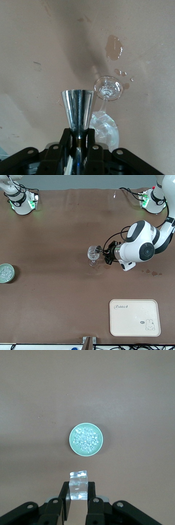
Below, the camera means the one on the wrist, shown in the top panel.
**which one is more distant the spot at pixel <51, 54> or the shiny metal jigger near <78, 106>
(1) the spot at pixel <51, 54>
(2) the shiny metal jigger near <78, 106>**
(1)

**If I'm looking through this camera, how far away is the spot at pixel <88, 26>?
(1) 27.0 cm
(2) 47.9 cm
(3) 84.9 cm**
(1)

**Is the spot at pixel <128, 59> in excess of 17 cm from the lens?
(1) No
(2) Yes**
(2)

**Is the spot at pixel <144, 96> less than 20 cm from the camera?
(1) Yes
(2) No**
(2)

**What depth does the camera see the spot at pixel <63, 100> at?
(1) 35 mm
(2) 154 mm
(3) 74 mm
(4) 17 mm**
(2)

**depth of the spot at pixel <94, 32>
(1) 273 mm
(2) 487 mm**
(1)

